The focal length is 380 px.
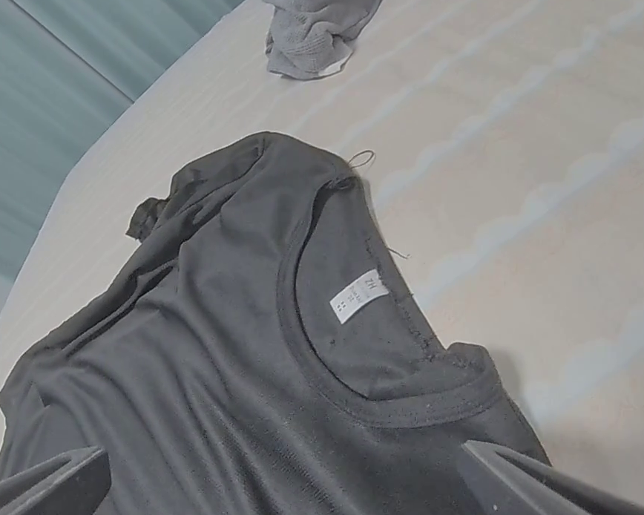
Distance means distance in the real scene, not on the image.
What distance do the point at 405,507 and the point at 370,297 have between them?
106 millimetres

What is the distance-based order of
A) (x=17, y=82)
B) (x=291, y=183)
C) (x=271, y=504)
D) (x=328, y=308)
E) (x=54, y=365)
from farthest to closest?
(x=17, y=82) → (x=54, y=365) → (x=291, y=183) → (x=328, y=308) → (x=271, y=504)

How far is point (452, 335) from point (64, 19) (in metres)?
1.780

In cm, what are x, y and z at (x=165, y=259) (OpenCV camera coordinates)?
(-15.0, 0.2, 35.0)

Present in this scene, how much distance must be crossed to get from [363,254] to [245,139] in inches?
8.41

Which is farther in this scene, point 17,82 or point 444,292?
point 17,82

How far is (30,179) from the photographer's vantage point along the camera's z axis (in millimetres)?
1638

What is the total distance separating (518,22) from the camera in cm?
25.8

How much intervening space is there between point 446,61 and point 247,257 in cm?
22.0

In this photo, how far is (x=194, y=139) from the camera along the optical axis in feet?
1.725

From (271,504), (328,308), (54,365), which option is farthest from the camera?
(54,365)

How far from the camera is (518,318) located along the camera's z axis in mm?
158

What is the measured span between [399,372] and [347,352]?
3.3cm

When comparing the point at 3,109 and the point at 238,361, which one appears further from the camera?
the point at 3,109

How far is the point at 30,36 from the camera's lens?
3.879 feet

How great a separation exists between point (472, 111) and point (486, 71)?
0.140 ft

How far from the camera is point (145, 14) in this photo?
126.8cm

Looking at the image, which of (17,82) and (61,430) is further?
(17,82)

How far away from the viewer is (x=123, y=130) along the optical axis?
3.347 feet

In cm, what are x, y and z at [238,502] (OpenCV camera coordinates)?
(-3.9, 12.3, 17.0)

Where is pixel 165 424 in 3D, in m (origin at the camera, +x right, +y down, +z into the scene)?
(-0.105, 0.114, 0.234)

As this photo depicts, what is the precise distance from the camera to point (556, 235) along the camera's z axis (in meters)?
0.166

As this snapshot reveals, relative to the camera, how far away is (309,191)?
27.8 cm
